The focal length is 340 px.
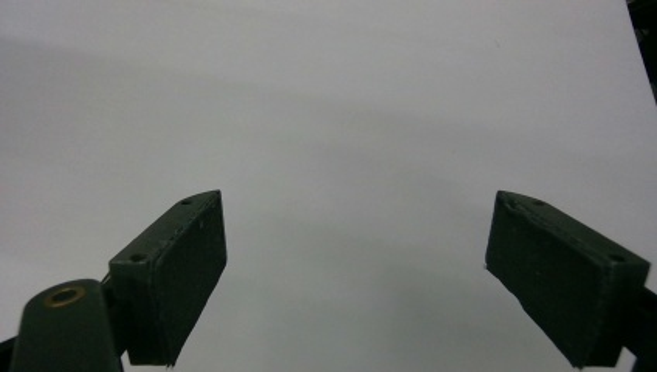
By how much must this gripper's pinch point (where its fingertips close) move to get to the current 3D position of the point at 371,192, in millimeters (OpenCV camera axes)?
(10, -3, 37)

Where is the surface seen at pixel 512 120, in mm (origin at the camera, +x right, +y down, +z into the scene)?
(95, -34, 172)

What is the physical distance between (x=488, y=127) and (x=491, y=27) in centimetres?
8.6

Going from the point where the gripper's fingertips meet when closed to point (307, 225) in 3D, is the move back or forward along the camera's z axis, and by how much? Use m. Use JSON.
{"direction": "forward", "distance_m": 0.029}

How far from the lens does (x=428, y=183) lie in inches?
6.00

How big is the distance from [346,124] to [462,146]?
0.190ft

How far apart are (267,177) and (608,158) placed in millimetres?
163

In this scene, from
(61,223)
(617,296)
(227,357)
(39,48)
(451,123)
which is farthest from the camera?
(39,48)

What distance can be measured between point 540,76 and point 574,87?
0.02m

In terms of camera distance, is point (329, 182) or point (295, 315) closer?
point (295, 315)

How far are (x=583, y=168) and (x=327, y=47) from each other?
14.8cm

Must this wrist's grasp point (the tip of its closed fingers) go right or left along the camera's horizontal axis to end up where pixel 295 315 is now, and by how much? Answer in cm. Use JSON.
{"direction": "left", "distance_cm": 2.1}

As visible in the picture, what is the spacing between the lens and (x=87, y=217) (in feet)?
0.47

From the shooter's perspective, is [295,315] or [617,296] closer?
[617,296]

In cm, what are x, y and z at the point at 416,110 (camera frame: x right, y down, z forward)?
(4.6, -3.9, 17.5)

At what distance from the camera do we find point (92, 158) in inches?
6.22

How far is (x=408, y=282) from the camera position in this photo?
0.13 m

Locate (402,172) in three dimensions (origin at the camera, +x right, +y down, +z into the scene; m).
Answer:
(0.034, -0.006, 0.155)

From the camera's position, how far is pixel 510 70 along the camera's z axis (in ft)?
0.63

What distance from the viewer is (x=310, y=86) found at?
0.18m

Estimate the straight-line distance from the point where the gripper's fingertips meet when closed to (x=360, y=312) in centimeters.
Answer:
4.2

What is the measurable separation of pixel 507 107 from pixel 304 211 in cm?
12.1

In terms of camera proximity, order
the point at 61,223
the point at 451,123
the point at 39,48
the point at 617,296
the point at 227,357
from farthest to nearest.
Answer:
the point at 39,48 → the point at 451,123 → the point at 61,223 → the point at 227,357 → the point at 617,296

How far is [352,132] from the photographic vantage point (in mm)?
167

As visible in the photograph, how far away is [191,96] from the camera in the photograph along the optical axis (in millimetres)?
179

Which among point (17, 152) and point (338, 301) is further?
point (17, 152)

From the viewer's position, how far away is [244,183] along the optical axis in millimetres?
152
